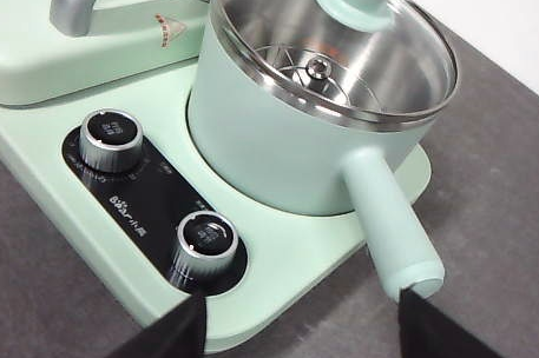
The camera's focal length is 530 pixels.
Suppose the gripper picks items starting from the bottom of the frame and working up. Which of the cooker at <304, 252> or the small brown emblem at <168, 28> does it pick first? the cooker
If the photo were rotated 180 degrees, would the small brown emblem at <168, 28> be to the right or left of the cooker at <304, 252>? right
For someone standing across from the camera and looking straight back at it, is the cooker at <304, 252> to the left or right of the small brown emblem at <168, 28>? left
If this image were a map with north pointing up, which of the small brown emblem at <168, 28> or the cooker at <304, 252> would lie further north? the small brown emblem
